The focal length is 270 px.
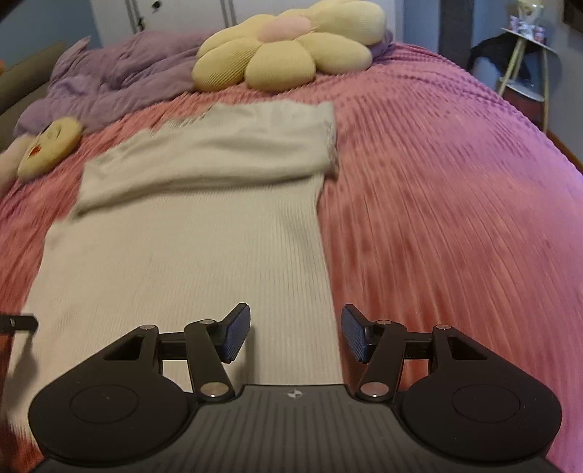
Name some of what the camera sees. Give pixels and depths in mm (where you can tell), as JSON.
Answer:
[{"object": "purple quilt", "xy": [109, 80], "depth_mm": 742}, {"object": "garment", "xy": [182, 255], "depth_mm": 221}, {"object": "small yellow face cushion", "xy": [49, 147]}, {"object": "bedspread", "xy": [455, 237], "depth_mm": 198}, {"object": "yellow flower cushion", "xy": [291, 55], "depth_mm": 491}, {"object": "side table", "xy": [528, 65]}]

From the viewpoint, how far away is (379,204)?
0.239 m

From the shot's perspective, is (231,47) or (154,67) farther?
(154,67)

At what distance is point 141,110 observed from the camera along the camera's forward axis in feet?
1.953

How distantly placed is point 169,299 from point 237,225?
0.088 metres

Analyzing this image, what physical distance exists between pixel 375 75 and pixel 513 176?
387 millimetres

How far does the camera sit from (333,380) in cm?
13.8

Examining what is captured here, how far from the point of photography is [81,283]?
20.9cm

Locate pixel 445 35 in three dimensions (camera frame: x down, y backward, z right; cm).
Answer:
(-264.5, -223.4, 190.9)

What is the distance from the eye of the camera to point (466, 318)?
0.151 meters

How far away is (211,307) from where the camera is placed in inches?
7.25

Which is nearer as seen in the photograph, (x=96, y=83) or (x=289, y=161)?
(x=289, y=161)

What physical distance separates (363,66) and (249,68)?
25.9 cm

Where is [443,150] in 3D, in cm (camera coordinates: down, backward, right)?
(-11.9, -28.9, 18.8)

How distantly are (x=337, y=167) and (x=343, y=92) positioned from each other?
0.806 feet

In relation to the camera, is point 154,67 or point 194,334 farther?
point 154,67

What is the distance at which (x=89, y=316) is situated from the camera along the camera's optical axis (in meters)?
0.185

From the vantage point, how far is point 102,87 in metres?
0.738
